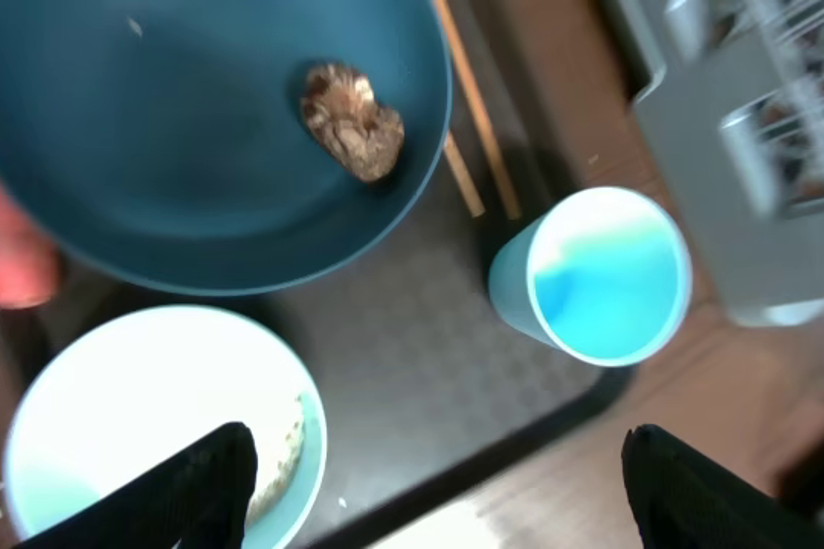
how far r the fingers from the carrot
(in cm)
21.8 centimetres
